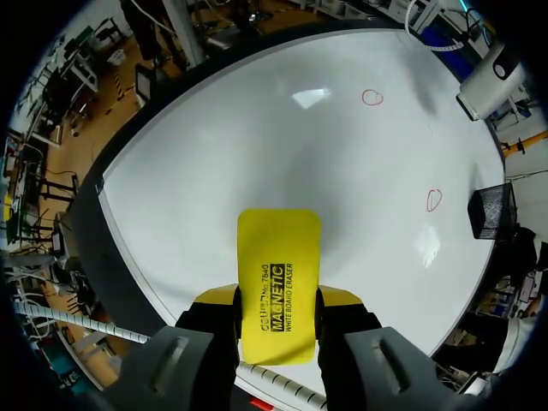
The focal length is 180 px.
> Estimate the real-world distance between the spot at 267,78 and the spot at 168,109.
13.3 centimeters
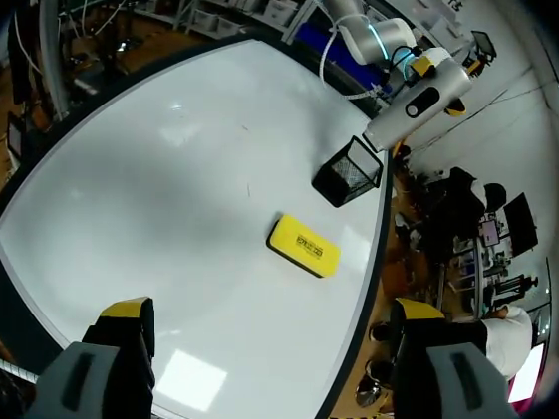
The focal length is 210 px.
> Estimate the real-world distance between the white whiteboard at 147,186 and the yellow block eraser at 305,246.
23.3 centimeters
